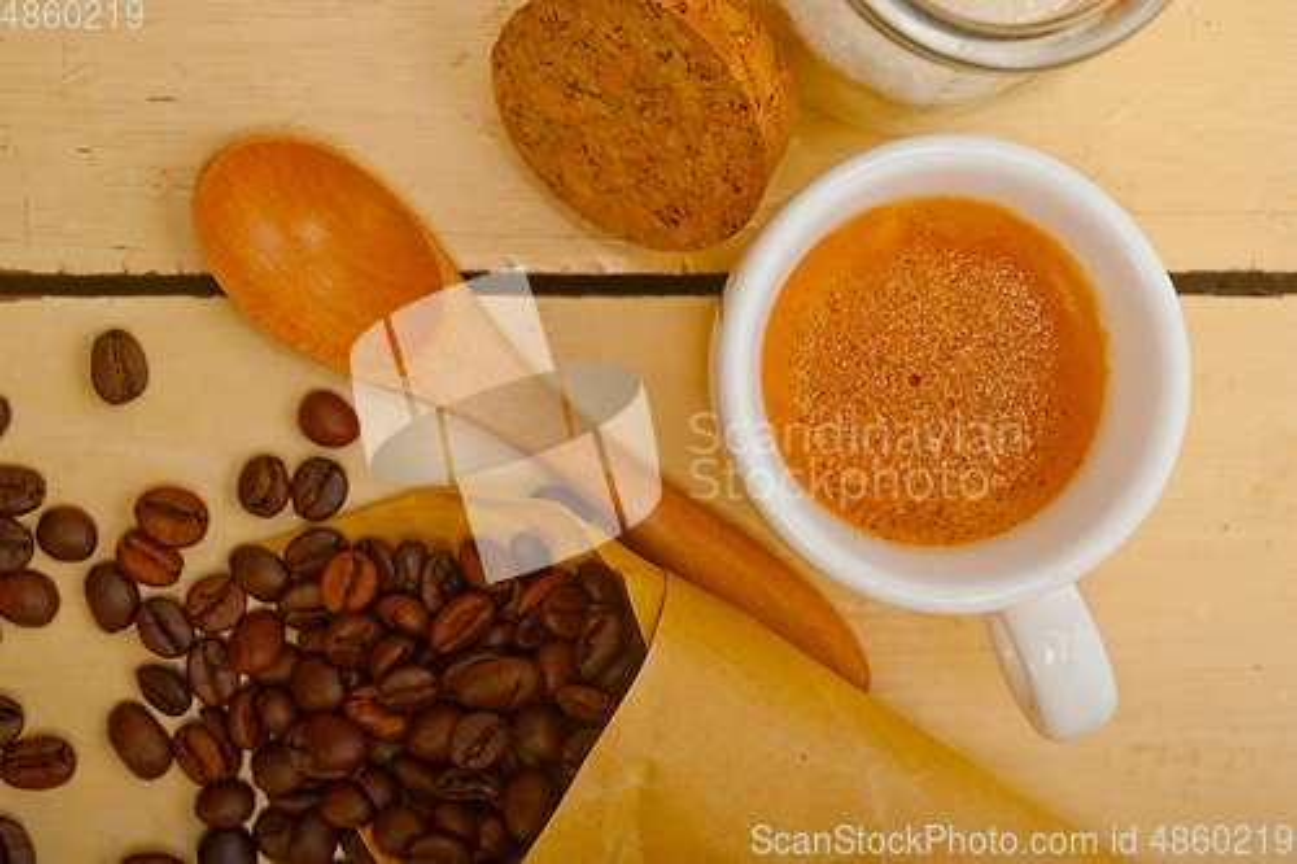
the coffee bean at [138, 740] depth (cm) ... 16.4
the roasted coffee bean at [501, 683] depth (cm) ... 15.7
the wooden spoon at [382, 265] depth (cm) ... 15.9
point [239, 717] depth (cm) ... 16.4
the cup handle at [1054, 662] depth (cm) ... 13.3
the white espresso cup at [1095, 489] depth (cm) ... 13.4
